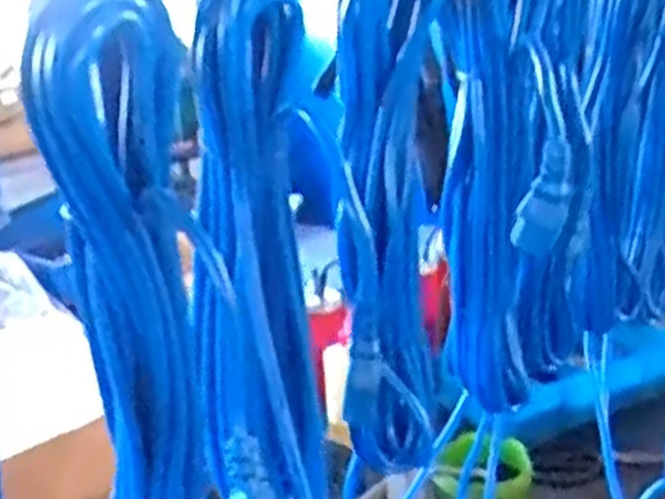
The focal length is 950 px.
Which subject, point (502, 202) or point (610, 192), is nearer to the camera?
point (502, 202)

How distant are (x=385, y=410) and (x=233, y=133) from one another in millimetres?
246

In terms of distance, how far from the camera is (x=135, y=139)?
41.2cm

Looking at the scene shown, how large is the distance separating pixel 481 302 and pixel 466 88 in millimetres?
160

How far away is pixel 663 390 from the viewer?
4.475 ft

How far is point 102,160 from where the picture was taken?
0.41 m

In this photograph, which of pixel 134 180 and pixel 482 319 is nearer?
pixel 134 180

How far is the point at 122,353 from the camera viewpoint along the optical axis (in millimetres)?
448

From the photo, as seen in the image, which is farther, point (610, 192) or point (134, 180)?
point (610, 192)

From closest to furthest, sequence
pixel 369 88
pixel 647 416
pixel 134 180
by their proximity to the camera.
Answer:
pixel 134 180, pixel 369 88, pixel 647 416

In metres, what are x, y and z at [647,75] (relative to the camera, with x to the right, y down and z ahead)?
(0.253, -0.140, 0.752)

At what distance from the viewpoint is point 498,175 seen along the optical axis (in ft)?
2.09

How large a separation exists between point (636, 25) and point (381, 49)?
0.30 m

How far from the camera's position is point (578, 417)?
46.47 inches

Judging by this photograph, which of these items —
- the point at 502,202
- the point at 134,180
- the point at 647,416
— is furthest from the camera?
the point at 647,416

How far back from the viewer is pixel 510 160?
631 mm

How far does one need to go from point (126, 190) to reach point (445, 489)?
74.0cm

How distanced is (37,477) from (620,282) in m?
0.64

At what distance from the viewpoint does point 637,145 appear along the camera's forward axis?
2.541 feet

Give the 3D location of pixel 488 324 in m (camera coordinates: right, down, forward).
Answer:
(0.116, 0.056, 0.700)

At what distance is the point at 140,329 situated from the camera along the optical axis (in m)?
0.44

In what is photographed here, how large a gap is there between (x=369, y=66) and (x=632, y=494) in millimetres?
921

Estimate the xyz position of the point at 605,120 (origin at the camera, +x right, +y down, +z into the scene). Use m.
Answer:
(0.219, -0.104, 0.753)
